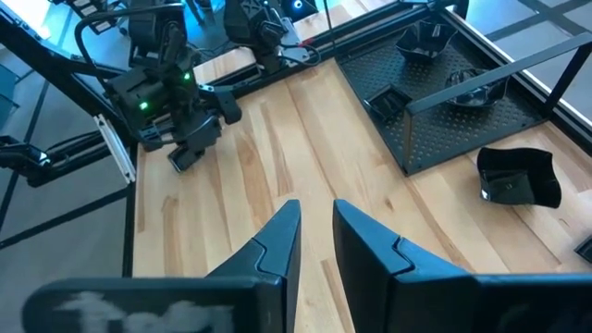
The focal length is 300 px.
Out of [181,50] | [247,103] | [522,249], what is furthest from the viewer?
[247,103]

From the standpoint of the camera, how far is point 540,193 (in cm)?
38.8

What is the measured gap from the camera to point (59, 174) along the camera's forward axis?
2.358 ft

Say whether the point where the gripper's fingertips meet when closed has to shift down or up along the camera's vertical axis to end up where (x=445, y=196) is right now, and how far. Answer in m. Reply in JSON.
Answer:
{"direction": "down", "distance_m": 0.029}

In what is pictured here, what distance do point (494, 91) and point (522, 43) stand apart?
60.07 inches

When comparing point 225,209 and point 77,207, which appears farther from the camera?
point 77,207

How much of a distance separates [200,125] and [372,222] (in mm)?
474

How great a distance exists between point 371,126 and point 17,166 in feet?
2.523

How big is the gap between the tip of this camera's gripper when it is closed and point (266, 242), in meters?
0.041

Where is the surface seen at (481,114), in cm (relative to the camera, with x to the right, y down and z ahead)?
(30.7, -8.2, 49.1)

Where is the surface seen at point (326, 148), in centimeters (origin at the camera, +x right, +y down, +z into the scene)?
(5.7, -2.9, 54.5)

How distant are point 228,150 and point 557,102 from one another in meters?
0.544

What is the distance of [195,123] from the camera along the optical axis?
1.694 feet

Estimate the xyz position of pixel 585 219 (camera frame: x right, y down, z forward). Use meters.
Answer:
(0.367, 0.070, 0.376)

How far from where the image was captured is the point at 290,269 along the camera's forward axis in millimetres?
67

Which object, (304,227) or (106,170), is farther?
(106,170)

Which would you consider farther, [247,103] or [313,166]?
[247,103]

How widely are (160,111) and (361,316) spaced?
47.0cm

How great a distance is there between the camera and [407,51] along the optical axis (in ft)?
1.885

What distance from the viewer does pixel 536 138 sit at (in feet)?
1.465

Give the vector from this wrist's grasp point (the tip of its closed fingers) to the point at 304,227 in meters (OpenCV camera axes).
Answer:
(0.006, 0.080, 0.368)

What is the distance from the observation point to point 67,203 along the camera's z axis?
6.287ft

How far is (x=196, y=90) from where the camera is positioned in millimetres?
498

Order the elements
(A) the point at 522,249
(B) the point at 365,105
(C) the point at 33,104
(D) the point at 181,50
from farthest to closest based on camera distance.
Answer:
1. (C) the point at 33,104
2. (B) the point at 365,105
3. (D) the point at 181,50
4. (A) the point at 522,249

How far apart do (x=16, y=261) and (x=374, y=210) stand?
2256mm

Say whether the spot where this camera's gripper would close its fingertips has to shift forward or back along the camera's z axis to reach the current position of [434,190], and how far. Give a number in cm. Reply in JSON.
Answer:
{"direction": "forward", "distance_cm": 34.1}
